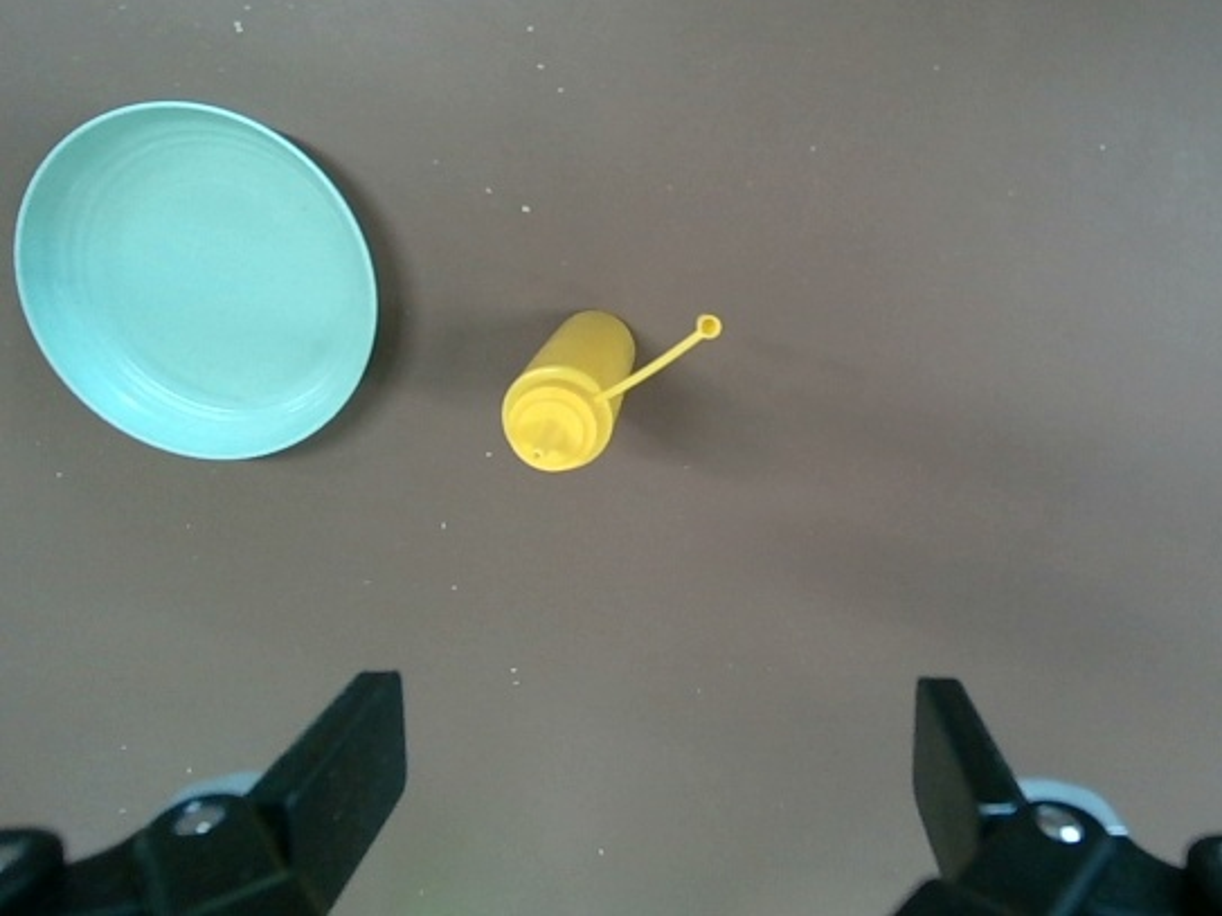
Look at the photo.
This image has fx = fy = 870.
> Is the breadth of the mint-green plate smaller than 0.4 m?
Yes.
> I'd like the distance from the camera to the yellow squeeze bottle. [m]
0.365 m.
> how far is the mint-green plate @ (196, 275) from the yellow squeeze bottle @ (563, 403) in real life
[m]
0.280 m.
